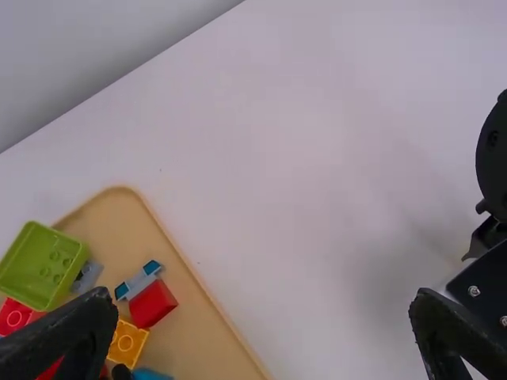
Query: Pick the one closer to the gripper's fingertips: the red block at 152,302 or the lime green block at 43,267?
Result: The red block.
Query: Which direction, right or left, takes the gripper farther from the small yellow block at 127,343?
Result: Right.
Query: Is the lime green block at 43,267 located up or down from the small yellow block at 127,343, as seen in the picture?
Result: Up.
